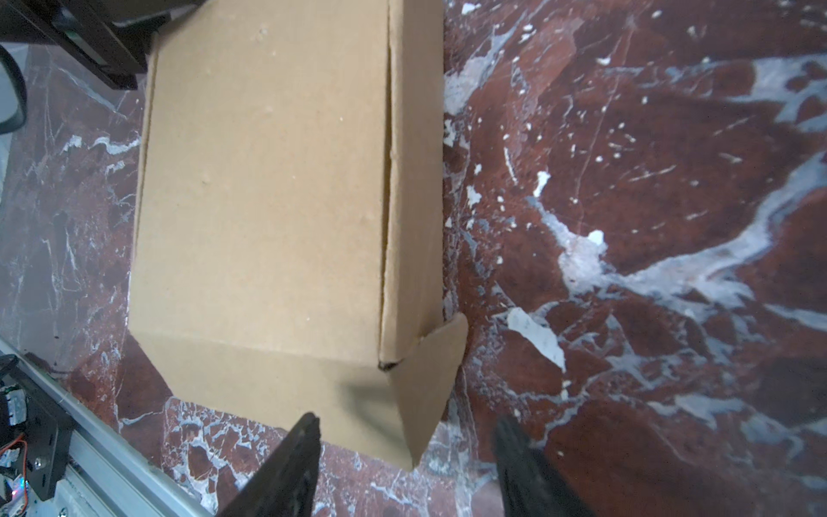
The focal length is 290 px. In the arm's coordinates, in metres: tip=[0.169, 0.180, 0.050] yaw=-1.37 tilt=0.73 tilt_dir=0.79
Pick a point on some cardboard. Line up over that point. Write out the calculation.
Cardboard: at (285, 288)
Spot straight below the gripper: (409, 418)
Error right in the image: about -0.043 m
Error up in the image: about 0.043 m
Image right, in the arm's axes = (cos(yaw), sin(yaw)) = (cos(-1.37), sin(-1.37)) = (0.199, -0.980)
Image up, in the arm's axes = (-sin(yaw), cos(yaw)) = (0.980, 0.199)
Move = error right * image right + error up * image up = -0.043 * (0.199, -0.980) + 0.043 * (0.980, 0.199) = (0.034, 0.051) m
Target = tip + move = (0.169, 0.180) + (0.034, 0.051) = (0.203, 0.231) m
Distance to move = sqrt(0.034^2 + 0.051^2) = 0.061 m
Already lined up (within 0.02 m)? 0.061 >= 0.02, so no
